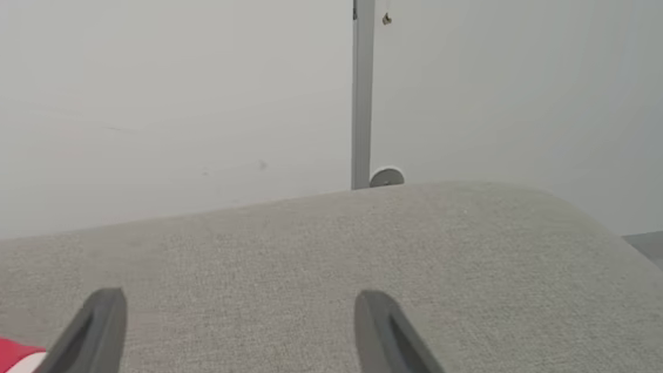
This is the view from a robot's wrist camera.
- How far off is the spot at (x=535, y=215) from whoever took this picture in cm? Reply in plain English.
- Close to 46.2 centimeters.
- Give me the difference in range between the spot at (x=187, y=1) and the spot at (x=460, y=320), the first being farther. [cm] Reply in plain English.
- I'd say 19.0 centimeters.
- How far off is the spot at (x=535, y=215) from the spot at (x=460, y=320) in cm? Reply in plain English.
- I get 15.1 centimeters.
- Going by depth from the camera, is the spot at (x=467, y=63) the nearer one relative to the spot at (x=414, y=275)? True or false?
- false
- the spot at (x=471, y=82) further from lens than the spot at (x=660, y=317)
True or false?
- true
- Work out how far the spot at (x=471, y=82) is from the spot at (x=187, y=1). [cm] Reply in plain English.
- 34.9 centimeters or so.
